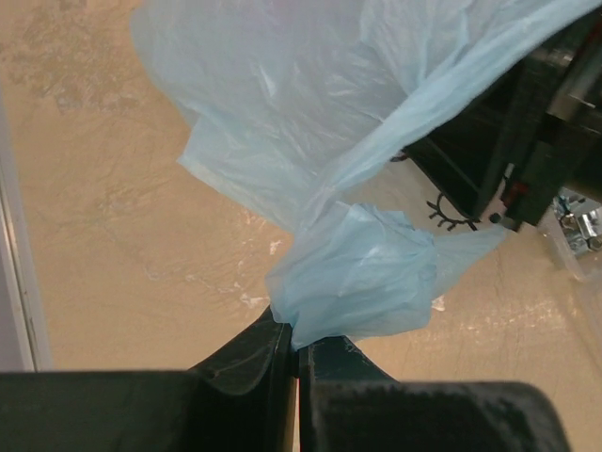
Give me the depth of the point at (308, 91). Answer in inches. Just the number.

8.8

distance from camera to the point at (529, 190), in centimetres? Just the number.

15.4

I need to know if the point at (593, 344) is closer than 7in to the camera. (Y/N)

N

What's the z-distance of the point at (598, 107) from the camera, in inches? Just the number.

4.7

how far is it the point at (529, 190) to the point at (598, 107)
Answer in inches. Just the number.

1.7

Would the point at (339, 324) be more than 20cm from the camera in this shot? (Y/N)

N

